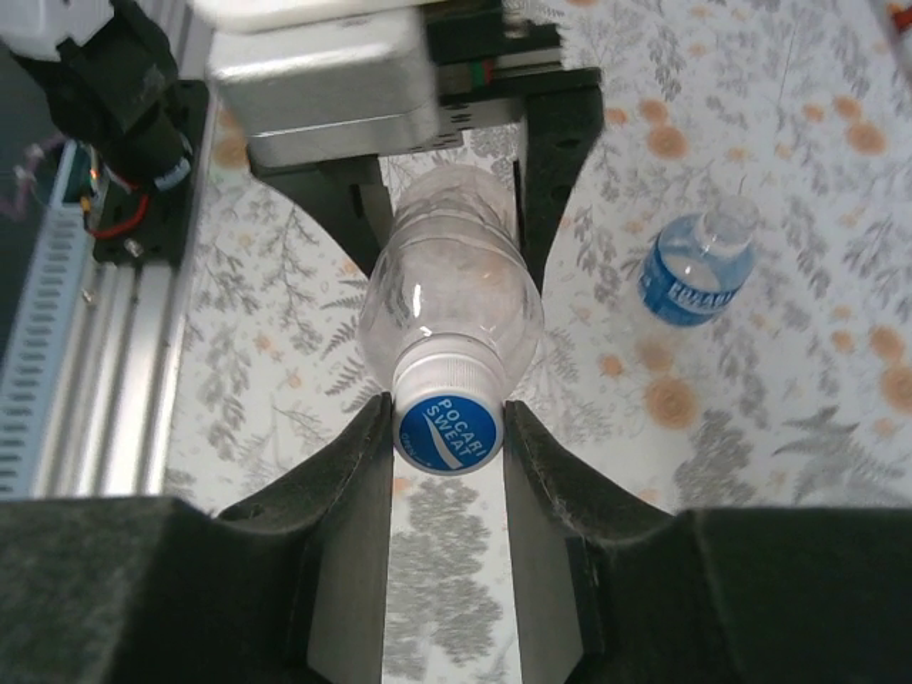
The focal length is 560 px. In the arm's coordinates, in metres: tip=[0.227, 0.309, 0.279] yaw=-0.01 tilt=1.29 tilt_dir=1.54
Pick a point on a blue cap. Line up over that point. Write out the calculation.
Blue cap: at (448, 425)
Spot straight below the gripper: (452, 411)
Offset right in the image ≈ -0.001 m
Offset up in the image ≈ -0.006 m
Image right, in the arm's axes = (cos(yaw), sin(yaw)) = (cos(-0.01), sin(-0.01)) = (1.000, -0.010)
Image up, in the arm's axes = (-sin(yaw), cos(yaw)) = (0.010, 1.000)
Move = offset right × image right + offset up × image up = -0.001 × (1.000, -0.010) + (-0.006) × (0.010, 1.000) = (-0.001, -0.006) m
Target = tip + move = (0.227, 0.309) + (-0.001, -0.006) = (0.226, 0.303) m
Distance to move = √((-0.001)² + (-0.006)²) = 0.006 m
Lined up before the move (within 0.02 m)? 0.006 < 0.02, so yes
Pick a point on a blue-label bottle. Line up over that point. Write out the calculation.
Blue-label bottle: at (694, 274)
Spot straight below the gripper: (452, 411)
Offset right in the image ≈ 0.155 m
Offset up in the image ≈ 0.133 m
Image right, in the arm's axes = (cos(yaw), sin(yaw)) = (cos(-0.01), sin(-0.01)) = (1.000, -0.010)
Image up, in the arm's axes = (-sin(yaw), cos(yaw)) = (0.010, 1.000)
Move = offset right × image right + offset up × image up = 0.155 × (1.000, -0.010) + 0.133 × (0.010, 1.000) = (0.156, 0.131) m
Target = tip + move = (0.227, 0.309) + (0.156, 0.131) = (0.383, 0.440) m
Distance to move = √(0.156² + 0.131²) = 0.204 m
Lined up before the move (within 0.02 m)? 0.204 ≥ 0.02, so no
